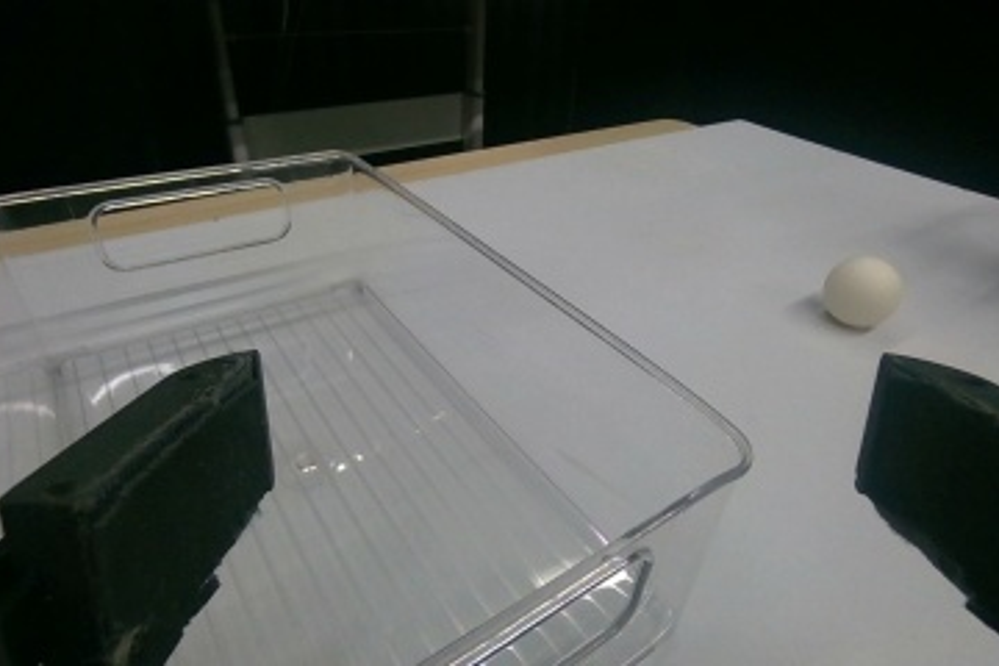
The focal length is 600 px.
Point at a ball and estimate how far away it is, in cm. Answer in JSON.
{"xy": [864, 292], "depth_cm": 33.0}
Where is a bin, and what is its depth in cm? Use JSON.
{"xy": [337, 417], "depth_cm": 26.5}
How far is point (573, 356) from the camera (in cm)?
20.7
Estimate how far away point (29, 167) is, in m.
1.010
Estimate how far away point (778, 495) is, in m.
0.246
